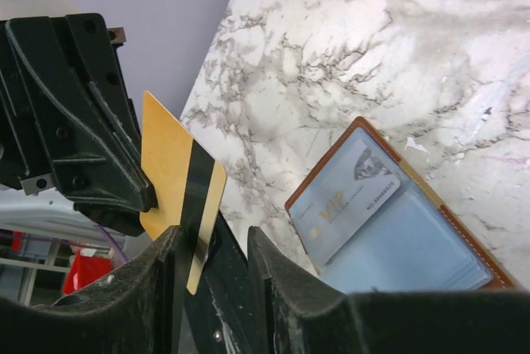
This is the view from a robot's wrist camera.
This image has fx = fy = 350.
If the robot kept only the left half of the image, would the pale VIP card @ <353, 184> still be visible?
No
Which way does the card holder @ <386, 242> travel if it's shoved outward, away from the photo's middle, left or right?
Right
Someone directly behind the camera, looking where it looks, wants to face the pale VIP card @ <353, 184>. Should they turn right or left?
Right
